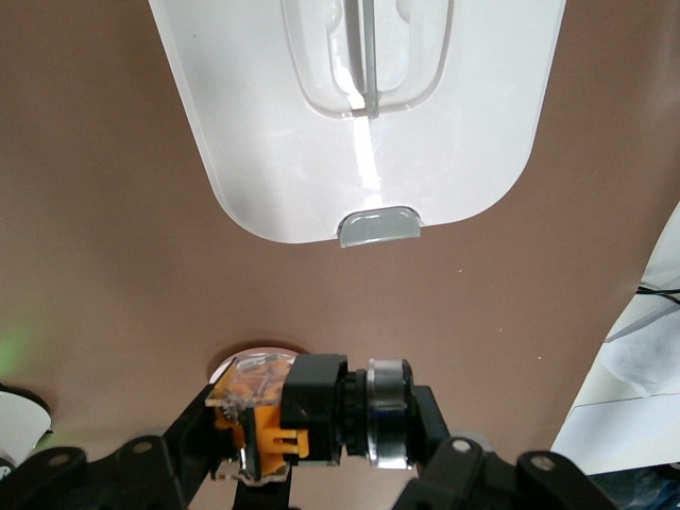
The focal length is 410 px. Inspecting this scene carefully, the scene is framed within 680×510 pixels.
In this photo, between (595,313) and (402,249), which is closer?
(402,249)

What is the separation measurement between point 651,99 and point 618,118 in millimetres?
36

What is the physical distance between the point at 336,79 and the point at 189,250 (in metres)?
0.325

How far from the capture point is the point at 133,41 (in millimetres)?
357

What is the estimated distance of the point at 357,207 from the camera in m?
0.314

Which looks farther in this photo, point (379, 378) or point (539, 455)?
point (379, 378)

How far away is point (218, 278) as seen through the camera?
0.536 meters

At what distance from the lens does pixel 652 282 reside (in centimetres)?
64.4

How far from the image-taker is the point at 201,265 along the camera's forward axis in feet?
1.703

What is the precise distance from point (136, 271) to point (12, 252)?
0.134 m

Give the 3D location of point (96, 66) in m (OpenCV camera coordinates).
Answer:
(-0.221, -0.173, 0.365)

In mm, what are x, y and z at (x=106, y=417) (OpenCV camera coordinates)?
(-404, 269, 697)

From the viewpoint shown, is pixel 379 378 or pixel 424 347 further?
pixel 424 347

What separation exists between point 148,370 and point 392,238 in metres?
0.497

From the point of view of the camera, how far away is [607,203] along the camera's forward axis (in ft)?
1.751

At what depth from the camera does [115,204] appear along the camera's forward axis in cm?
45.2

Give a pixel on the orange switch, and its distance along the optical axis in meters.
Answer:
(309,415), 0.122 meters

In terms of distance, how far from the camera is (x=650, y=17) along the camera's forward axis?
0.395 metres
